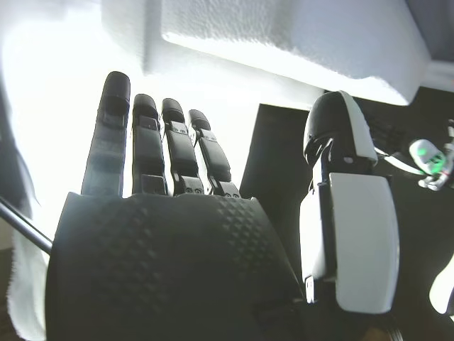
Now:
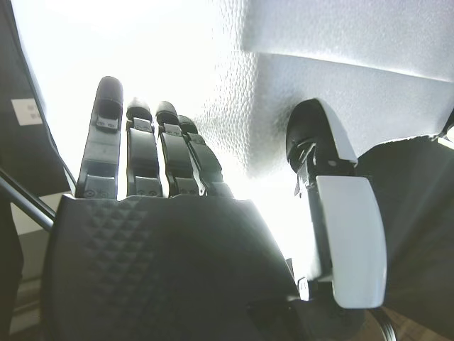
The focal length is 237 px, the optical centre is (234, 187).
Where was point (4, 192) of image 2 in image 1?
out of view
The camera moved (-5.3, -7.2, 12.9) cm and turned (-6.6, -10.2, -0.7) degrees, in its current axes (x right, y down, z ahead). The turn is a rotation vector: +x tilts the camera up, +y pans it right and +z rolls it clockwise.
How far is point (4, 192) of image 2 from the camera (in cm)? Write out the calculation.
Same point in image 1: out of view, so can't triangulate
Depth: about 36.6 cm
